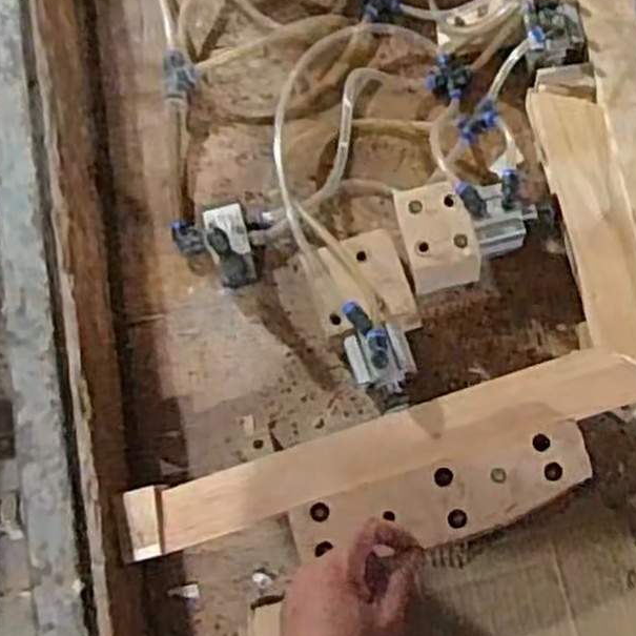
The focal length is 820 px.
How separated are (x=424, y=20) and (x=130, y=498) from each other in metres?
0.541

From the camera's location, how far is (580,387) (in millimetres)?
684

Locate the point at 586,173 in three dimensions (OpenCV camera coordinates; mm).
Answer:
(250, -134, 741)

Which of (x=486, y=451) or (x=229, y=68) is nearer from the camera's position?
(x=486, y=451)

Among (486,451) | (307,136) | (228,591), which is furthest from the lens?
(307,136)

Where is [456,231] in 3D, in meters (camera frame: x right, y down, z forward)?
(0.125, -0.076, 0.722)

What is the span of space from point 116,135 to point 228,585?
455 millimetres

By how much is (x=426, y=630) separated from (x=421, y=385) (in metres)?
0.215

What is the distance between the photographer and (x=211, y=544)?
0.755 m

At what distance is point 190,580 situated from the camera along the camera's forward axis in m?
0.754

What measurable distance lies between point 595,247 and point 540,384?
5.46 inches

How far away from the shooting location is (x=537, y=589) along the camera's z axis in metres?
0.698

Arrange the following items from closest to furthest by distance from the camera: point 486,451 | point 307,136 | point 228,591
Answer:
point 486,451 < point 228,591 < point 307,136

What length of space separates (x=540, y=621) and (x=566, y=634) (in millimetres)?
24

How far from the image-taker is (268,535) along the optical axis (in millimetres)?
749

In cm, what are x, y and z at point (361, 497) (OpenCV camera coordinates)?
(3.9, 15.1, 69.0)

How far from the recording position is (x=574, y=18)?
76.9 centimetres

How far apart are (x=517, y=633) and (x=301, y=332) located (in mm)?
336

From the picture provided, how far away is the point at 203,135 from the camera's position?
86.7 cm

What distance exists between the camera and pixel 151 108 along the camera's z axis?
2.875 feet

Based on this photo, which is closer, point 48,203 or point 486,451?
point 486,451

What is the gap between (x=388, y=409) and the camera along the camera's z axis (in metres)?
0.722
